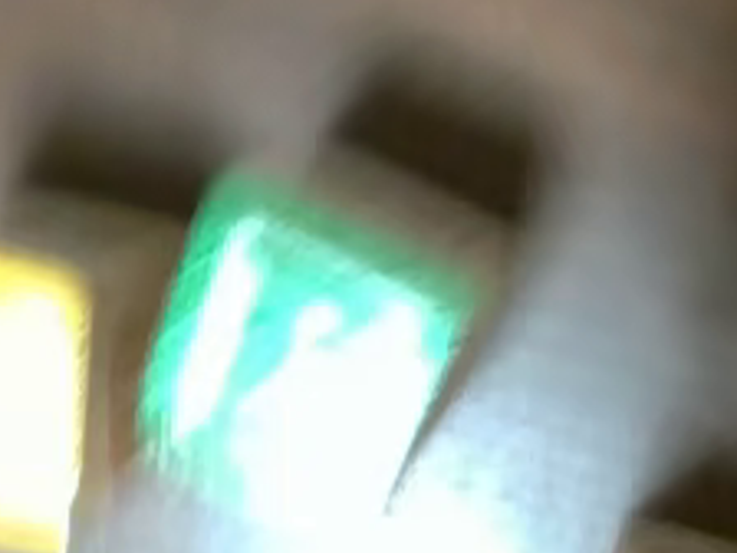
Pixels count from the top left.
Input: Work out how far the spot at pixel (679, 241) is from the spot at pixel (156, 297). [centimetres] Answer in JSON.
Output: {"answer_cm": 6.5}
Input: Less than 22 cm from the camera: is that where the spot at pixel (508, 390) is? Answer in JSON.
Output: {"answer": true}
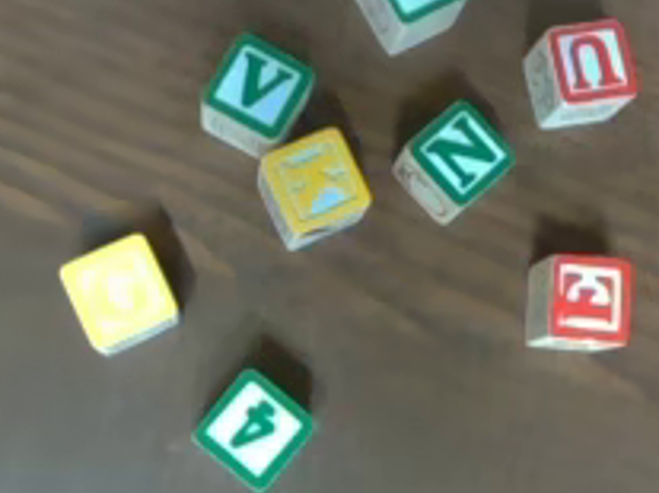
Input: Work out how far the spot at pixel (628, 399) is from the spot at pixel (383, 488). [centimetres] Answer in JSON.
Output: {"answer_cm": 9.9}
Input: Less than 20 cm from the camera: is that where the spot at pixel (383, 488) is? Answer in JSON.
Output: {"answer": false}
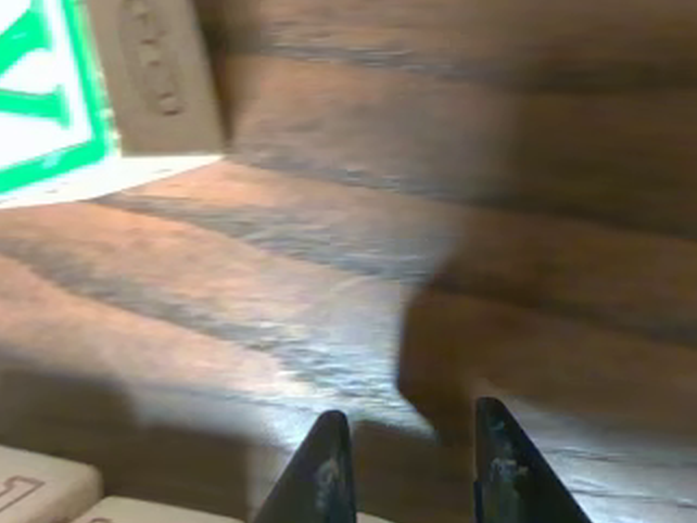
Input: Work out how far the spot at pixel (346, 474) is from the spot at pixel (35, 324). [centimetres] Answer in JSON.
Output: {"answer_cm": 7.6}
Input: Less than 4.1 cm from the camera: is that where the spot at pixel (539, 113) is? Answer in JSON.
Output: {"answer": false}
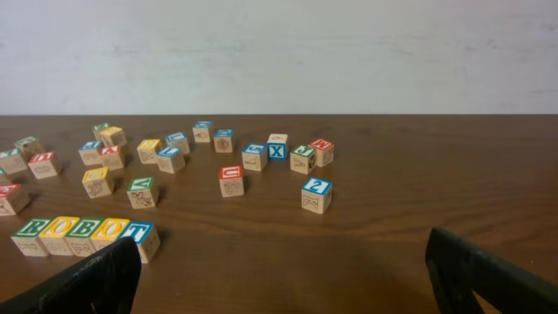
Input: Work out how far the spot at pixel (435, 266) is from the spot at pixel (108, 179). [centimetres] Answer in JSON.
Output: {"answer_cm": 42.7}
Input: Less than 100 cm from the camera: is that where the spot at pixel (115, 35) is? Answer in JSON.
Output: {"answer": true}
